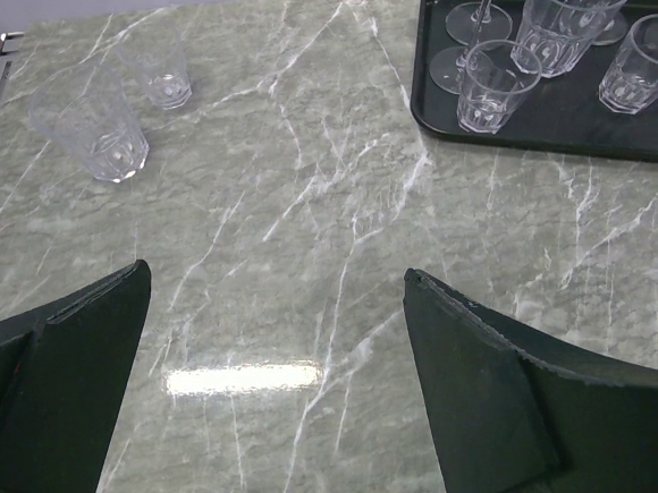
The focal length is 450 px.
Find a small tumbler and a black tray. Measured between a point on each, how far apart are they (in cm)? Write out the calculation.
Small tumbler: at (629, 85), depth ≈ 41.7 cm
Black tray: at (563, 118), depth ≈ 44.0 cm
Gap in the image plane ≈ 5.6 cm
Depth gap = 44.0 - 41.7 = 2.3 cm
Total distance = √(gap in the image plane² + depth gap²) = √(5.6² + 2.3²) = 6.1 cm
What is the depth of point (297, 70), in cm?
49.8
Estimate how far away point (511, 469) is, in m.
0.076
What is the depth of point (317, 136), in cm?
45.7
